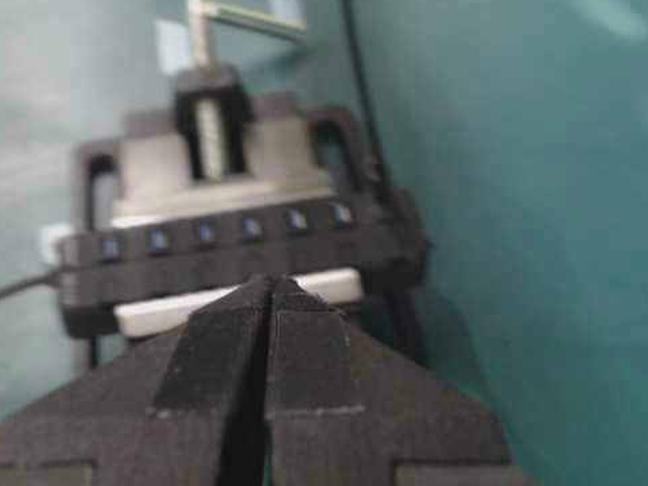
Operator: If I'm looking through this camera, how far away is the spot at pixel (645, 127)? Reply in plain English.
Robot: The camera is 50.8 cm from the spot at pixel (645, 127).
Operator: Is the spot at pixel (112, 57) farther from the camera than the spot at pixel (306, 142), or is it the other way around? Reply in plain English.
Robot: The spot at pixel (112, 57) is further.
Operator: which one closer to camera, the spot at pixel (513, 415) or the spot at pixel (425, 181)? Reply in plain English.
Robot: It looks like the spot at pixel (513, 415) is nearer.
